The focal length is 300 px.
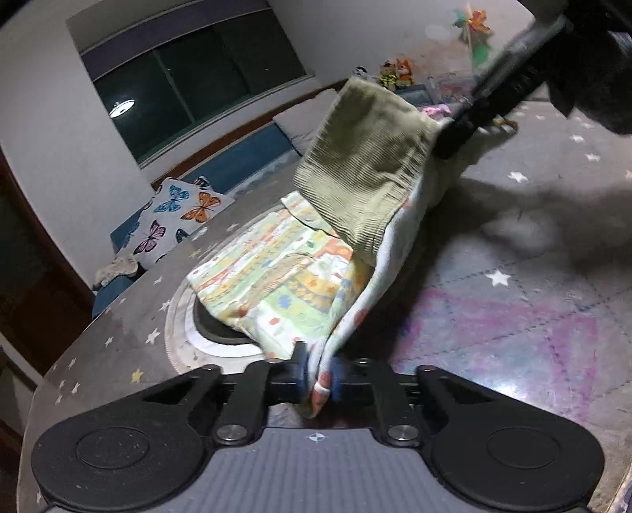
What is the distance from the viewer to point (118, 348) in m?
0.33

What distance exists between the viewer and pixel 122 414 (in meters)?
0.06

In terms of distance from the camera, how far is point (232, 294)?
0.982 feet

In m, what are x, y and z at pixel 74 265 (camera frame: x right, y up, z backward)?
(-1.612, 0.081, -1.442)

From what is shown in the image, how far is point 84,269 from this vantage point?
1.49m

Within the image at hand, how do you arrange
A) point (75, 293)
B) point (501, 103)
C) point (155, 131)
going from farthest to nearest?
point (155, 131), point (75, 293), point (501, 103)

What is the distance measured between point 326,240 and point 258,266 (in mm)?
83

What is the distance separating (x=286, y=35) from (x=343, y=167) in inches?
134.72

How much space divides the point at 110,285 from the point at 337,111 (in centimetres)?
136.3

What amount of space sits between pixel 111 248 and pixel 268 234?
1.77 meters

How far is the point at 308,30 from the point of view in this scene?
215.3 cm

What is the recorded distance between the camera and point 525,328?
0.437ft

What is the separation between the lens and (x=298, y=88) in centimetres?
254.7

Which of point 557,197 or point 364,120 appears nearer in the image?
point 364,120

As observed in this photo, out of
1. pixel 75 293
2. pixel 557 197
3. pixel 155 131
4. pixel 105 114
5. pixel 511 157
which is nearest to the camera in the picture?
pixel 557 197

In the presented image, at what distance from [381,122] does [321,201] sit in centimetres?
6.2

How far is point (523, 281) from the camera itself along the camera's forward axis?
15.6 cm

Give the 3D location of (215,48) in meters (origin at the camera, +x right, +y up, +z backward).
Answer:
(-0.994, 2.227, -2.074)

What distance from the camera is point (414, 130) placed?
0.510 feet

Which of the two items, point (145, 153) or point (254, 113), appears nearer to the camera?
point (145, 153)

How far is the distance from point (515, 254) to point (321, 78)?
3.19 meters

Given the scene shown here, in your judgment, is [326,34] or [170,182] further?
[326,34]

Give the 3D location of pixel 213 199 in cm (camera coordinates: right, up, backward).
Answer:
(-58.3, 43.1, -151.8)
